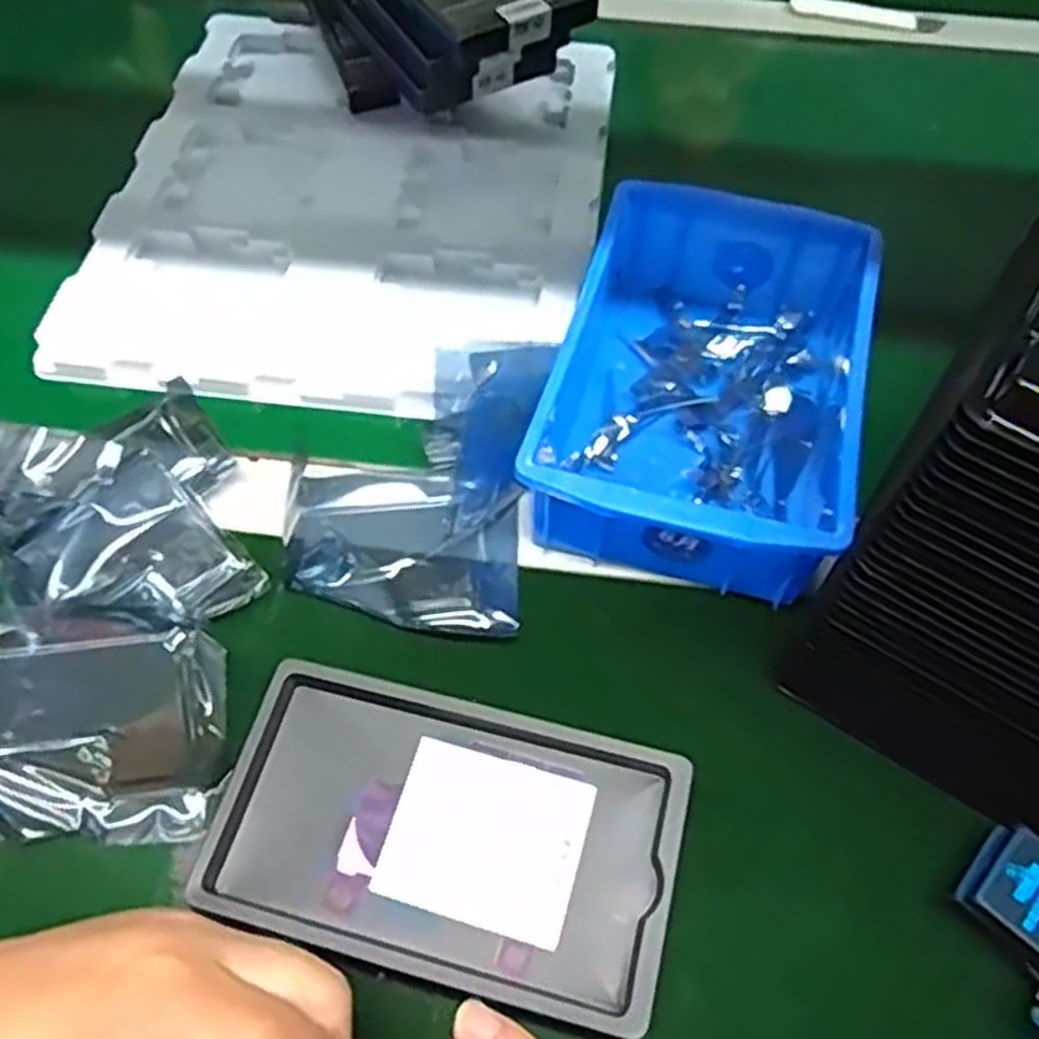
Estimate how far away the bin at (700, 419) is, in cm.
42.1
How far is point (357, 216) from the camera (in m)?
0.516
